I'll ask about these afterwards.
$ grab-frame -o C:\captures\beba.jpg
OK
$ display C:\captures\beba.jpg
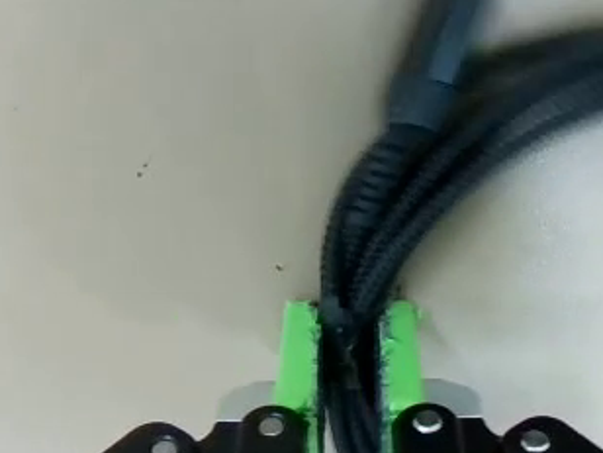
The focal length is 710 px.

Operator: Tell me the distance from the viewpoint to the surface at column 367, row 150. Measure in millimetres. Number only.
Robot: 146
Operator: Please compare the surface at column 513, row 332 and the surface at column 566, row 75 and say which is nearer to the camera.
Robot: surface at column 566, row 75
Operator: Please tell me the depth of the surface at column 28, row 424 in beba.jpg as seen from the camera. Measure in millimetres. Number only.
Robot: 185
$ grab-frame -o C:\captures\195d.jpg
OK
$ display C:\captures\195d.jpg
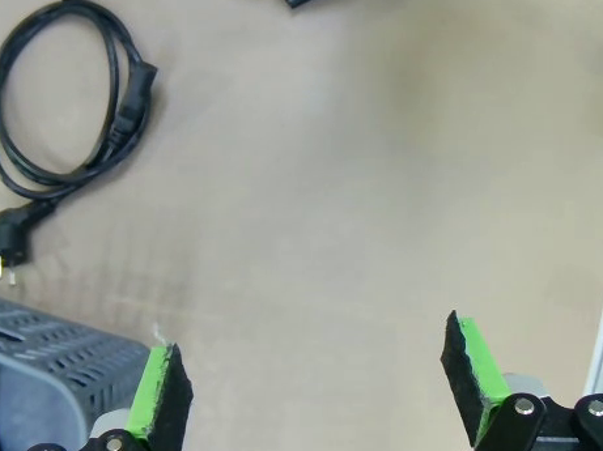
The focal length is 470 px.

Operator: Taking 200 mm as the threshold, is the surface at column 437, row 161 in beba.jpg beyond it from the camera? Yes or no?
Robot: No.
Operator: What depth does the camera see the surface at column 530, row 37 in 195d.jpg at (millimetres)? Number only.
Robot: 306
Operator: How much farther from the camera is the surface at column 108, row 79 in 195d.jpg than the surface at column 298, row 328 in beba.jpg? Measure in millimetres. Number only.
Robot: 182
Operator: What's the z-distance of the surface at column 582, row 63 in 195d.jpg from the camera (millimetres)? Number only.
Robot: 303
